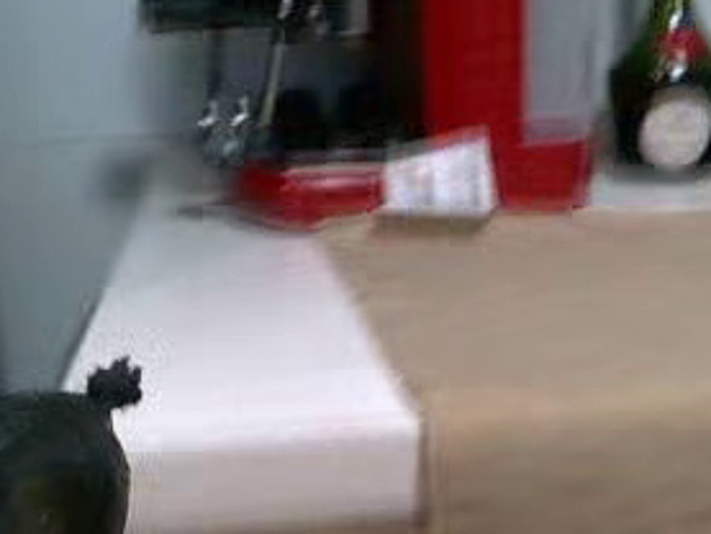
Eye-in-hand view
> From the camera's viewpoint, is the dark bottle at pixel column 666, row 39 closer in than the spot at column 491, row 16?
No
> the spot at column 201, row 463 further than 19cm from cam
Yes
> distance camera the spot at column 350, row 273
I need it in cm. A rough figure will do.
The camera is 58cm from the spot at column 350, row 273.
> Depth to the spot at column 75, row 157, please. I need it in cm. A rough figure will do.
I'd say 89cm.
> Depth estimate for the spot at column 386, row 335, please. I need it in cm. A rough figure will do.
The camera is 47cm from the spot at column 386, row 335.
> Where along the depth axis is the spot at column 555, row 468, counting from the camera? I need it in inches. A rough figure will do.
15in or so.
